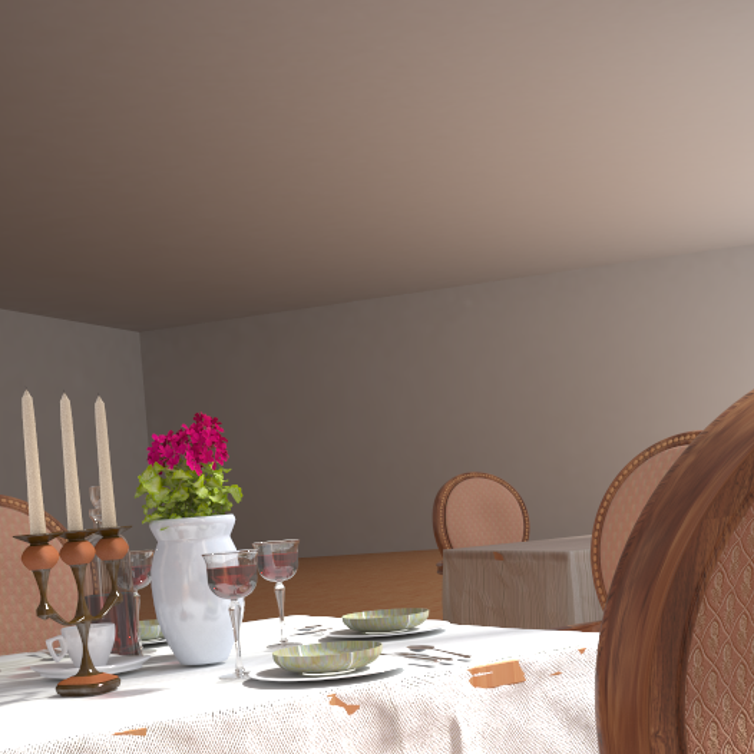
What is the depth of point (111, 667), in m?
1.49
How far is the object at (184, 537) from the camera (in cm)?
152.2
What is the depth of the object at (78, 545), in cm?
136.0
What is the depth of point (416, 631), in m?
1.70
